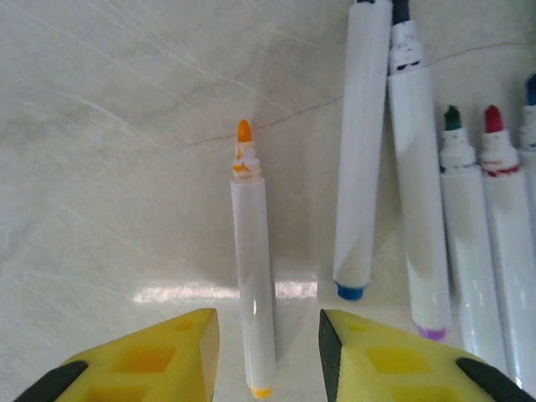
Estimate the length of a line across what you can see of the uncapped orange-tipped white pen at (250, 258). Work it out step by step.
Real size ≈ 1.0 cm
Edge pixels: (237, 260), (270, 257)
Apparent size = √((270 - 237)² + (260 - 257)²) = 33 px
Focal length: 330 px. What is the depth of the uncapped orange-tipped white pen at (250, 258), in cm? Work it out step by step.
Depth = focal length · real size / apparent size = 330 · 1.0 / 33 = 10.0 cm
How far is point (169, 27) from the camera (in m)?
0.082
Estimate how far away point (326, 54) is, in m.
0.079
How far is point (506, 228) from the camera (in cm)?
8.0
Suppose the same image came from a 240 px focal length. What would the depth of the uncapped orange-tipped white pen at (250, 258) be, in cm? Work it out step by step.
Depth = focal length · real size / apparent size = 240 · 1.0 / 33 = 7.3 cm
